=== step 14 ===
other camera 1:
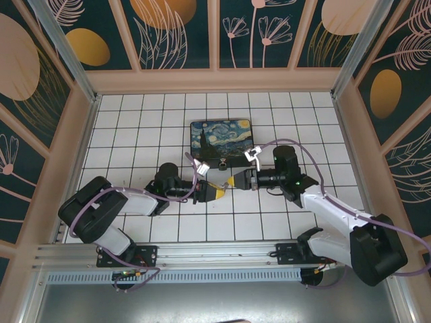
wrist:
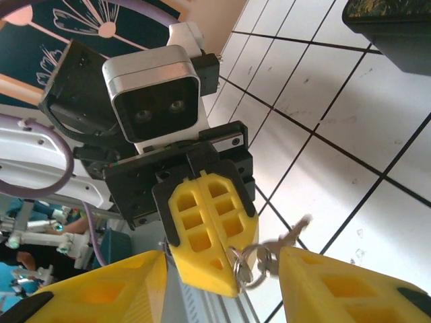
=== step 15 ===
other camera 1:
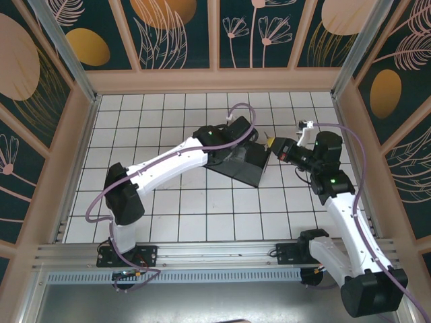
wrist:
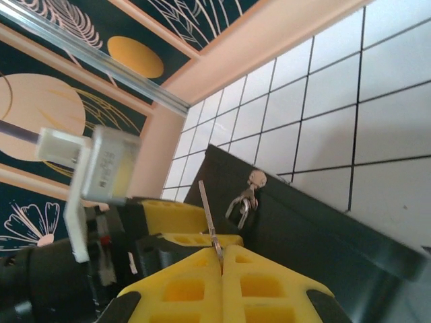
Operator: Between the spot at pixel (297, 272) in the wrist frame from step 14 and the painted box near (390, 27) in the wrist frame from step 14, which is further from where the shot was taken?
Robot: painted box near (390, 27) in the wrist frame from step 14
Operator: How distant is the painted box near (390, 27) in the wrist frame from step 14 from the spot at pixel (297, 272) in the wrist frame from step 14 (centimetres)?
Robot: 17.8
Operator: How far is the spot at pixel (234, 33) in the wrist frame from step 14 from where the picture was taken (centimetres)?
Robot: 59.6
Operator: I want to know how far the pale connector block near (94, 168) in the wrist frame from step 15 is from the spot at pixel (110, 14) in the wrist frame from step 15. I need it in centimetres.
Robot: 68.8
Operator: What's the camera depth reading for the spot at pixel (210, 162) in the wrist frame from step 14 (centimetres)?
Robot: 16.0
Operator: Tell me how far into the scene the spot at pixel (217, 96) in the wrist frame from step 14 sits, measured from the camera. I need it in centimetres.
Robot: 57.4
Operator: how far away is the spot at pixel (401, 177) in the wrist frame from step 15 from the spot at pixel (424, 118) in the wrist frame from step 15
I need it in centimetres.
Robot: 7.5
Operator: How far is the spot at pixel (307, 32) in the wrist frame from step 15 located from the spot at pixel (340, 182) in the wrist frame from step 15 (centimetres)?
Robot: 35.7
